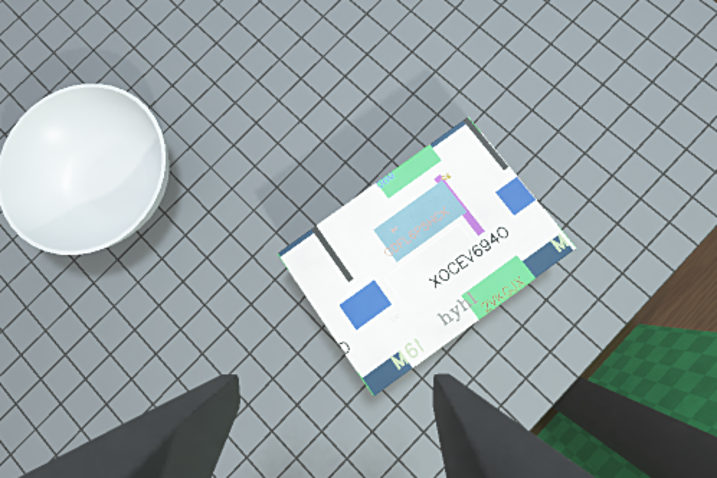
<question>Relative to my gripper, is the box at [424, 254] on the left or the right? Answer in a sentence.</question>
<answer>To bring the tool in line with the box at [424, 254], nudge it right.</answer>
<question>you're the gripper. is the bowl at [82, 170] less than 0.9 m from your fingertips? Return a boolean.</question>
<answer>true</answer>
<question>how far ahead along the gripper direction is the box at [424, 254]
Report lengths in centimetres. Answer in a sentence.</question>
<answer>The gripper's remaining advance to be level with the box at [424, 254] is 16.9 cm.</answer>
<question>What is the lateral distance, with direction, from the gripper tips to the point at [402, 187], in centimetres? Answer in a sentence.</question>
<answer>To be in line with the point at [402, 187], the fingertips should slide 3.3 cm right.</answer>
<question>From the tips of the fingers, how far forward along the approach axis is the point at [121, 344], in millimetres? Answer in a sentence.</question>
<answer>Along where the gripper points, the separation between its tips and the point at [121, 344] is 213 mm.</answer>
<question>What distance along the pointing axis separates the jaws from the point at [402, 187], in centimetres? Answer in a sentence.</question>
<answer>Projected onto the approach axis, the distance from the fingertips to the point at [402, 187] comes to 18.5 cm.</answer>
